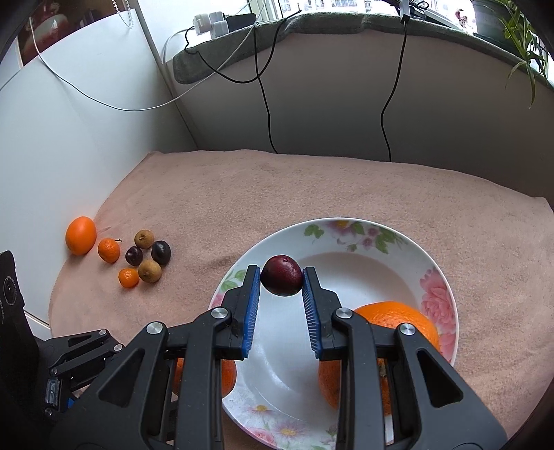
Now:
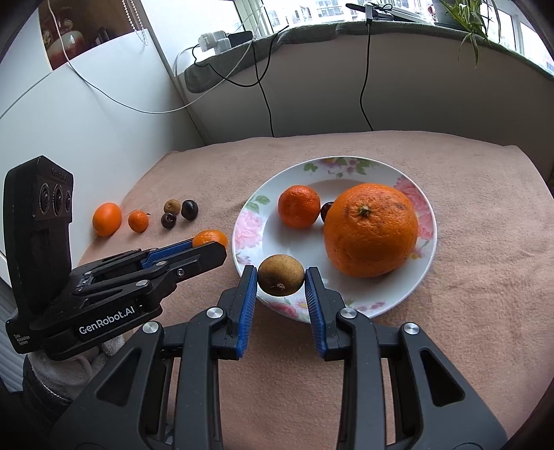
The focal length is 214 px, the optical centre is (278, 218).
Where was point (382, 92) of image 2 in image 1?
[408, 108]
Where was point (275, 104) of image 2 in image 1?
[276, 105]
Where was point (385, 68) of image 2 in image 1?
[417, 79]
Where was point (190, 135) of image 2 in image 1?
[178, 131]
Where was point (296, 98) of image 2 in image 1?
[302, 101]
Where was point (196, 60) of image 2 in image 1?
[188, 45]
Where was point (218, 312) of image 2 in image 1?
on the gripper
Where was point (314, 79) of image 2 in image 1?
[326, 81]
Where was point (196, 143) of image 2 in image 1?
[184, 140]
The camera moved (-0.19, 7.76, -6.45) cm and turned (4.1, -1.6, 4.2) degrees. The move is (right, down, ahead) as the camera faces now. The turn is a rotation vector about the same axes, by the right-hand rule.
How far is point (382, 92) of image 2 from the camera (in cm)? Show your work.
In image 1: (408, 108)
Lens distortion: too large to triangulate
Depth by eye ≈ 34.4 cm
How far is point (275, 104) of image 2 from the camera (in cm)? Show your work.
In image 1: (276, 105)
Lens distortion: too large to triangulate
Depth by eye ≈ 45.1 cm
